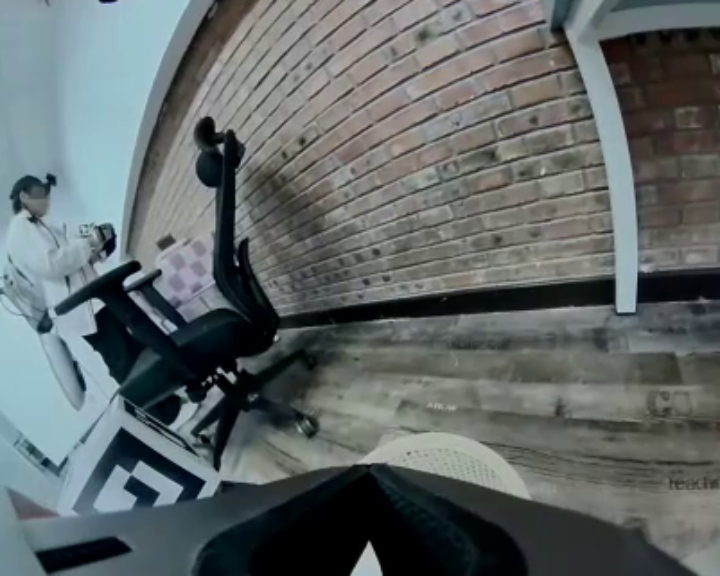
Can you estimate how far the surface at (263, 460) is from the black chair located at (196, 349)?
44.5 cm
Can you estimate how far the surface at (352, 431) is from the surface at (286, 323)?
109.1 cm
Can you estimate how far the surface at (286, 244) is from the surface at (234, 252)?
49.3 cm
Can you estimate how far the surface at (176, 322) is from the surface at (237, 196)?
64.7 cm
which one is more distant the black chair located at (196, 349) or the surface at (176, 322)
the surface at (176, 322)
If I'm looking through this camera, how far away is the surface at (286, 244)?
127.0 cm
